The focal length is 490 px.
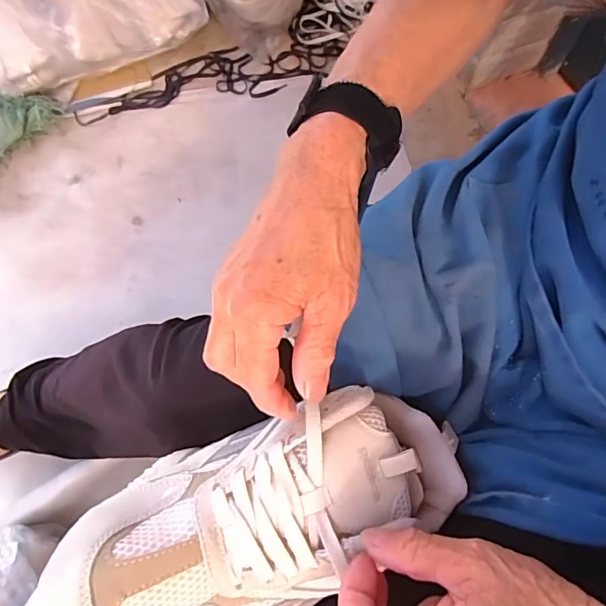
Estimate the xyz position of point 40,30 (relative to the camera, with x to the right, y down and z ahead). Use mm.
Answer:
(-452, -472, 817)

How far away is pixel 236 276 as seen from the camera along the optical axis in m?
0.242

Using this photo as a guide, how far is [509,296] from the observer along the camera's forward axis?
0.318m

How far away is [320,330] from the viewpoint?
0.805 feet

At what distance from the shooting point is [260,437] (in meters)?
0.296

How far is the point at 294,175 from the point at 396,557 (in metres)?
0.191

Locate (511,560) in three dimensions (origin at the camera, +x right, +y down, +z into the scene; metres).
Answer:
(0.094, 0.114, 0.225)

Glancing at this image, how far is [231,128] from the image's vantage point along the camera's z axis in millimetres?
880

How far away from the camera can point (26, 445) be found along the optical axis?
617 mm

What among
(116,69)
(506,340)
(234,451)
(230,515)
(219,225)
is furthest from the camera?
(116,69)

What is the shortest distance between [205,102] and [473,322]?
29.93 inches

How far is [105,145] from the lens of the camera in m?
0.878

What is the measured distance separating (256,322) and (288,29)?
911 millimetres

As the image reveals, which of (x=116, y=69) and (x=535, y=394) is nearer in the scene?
(x=535, y=394)

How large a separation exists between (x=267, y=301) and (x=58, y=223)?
727mm

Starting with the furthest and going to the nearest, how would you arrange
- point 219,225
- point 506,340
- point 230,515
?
1. point 219,225
2. point 506,340
3. point 230,515

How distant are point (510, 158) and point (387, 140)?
16.5cm

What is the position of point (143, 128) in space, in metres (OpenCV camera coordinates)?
(-0.293, -0.325, 0.881)

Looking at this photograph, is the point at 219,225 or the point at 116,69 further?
the point at 116,69

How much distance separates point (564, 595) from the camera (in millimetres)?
213

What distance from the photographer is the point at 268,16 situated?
2.905 feet

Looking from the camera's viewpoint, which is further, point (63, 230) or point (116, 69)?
point (116, 69)

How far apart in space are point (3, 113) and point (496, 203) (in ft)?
2.761
